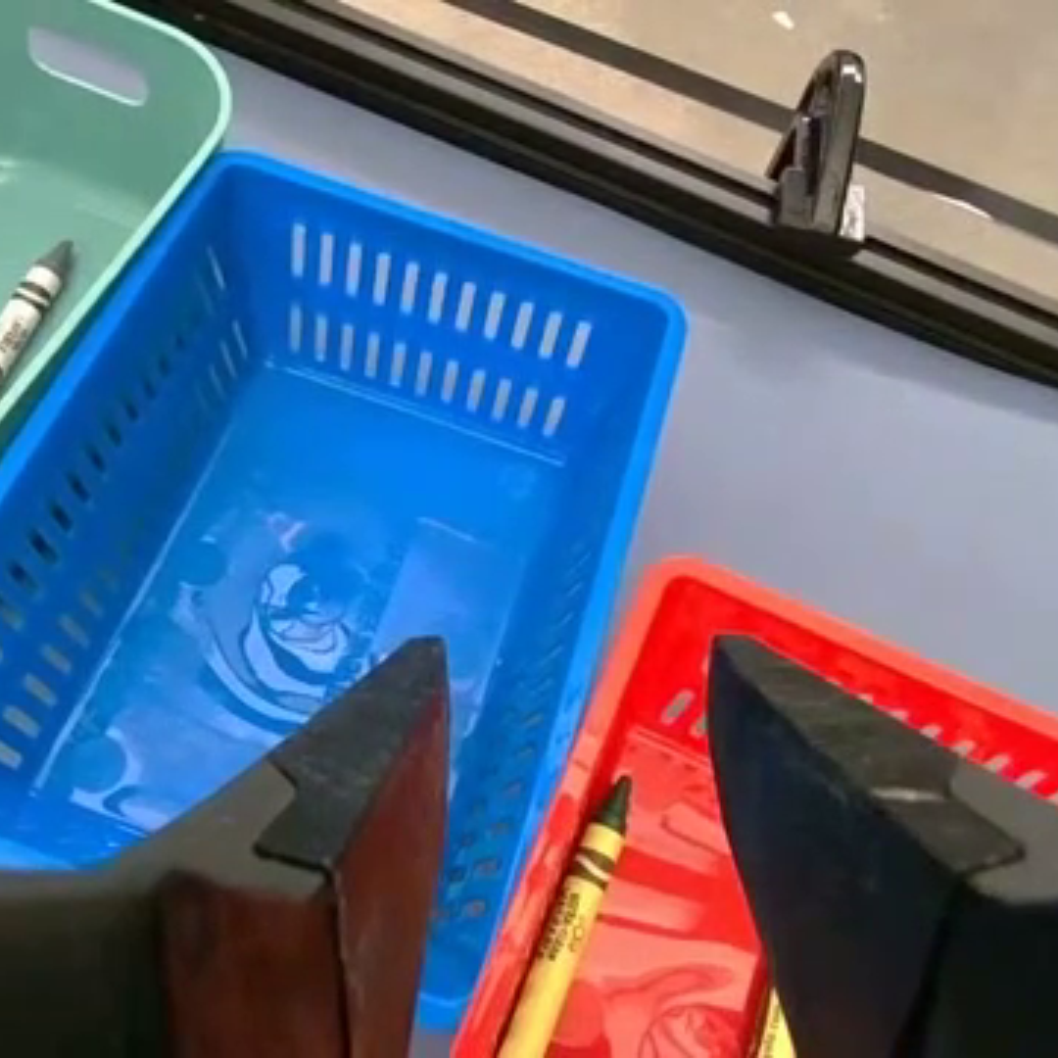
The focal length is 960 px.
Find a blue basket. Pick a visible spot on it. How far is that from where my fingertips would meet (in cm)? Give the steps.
Where the fingertips would meet: pixel (587, 689), depth: about 10.9 cm
Blue basket: pixel (324, 471), depth: about 24.2 cm
Forward = object depth - fingertip depth = 24.2 - 10.9 = 13.3 cm
Right of the fingertips: about -5.3 cm
Down from the fingertips: about -3.2 cm
Distance = sqrt(forward^2 + right^2 + down^2) = sqrt(13.3^2 + (-5.3)^2 + (-3.2)^2) = 14.7 cm
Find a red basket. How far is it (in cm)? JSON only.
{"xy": [668, 985], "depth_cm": 19.7}
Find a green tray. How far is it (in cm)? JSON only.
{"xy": [16, 121], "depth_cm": 25.8}
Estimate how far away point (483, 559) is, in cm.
23.6
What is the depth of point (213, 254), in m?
0.216
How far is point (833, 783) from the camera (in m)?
0.075
